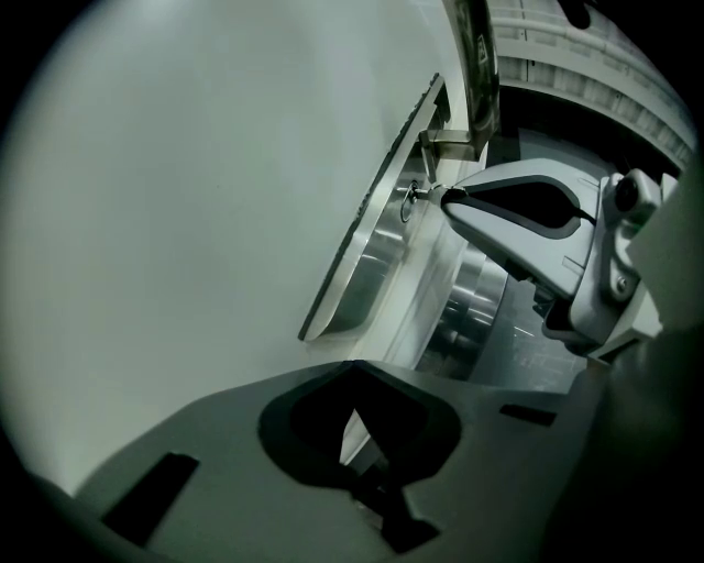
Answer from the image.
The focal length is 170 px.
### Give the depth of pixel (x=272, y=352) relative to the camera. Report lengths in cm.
Approximately 8.5 cm.

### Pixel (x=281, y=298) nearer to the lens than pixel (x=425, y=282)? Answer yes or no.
Yes.

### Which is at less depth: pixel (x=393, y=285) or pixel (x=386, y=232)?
Pixel (x=386, y=232), it seems.

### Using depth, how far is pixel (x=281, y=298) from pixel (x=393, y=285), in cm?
11.4 cm

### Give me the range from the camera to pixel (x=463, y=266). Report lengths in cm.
It's roughly 39.5 cm from the lens.

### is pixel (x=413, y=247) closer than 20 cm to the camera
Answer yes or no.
Yes.

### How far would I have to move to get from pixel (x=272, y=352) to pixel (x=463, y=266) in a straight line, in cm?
That's roughly 46.8 cm.

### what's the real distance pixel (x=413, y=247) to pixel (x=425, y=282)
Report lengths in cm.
That's roughly 3.9 cm.

